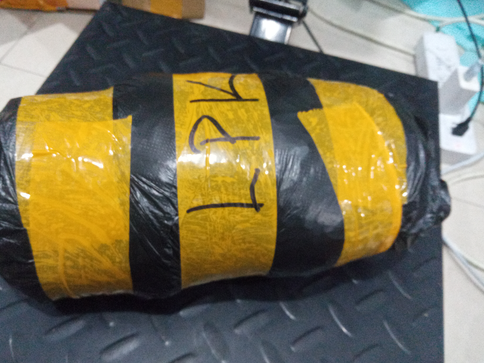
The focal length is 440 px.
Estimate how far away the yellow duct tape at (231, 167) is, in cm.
25.4
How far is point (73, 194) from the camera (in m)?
0.22
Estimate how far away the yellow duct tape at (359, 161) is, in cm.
26.6
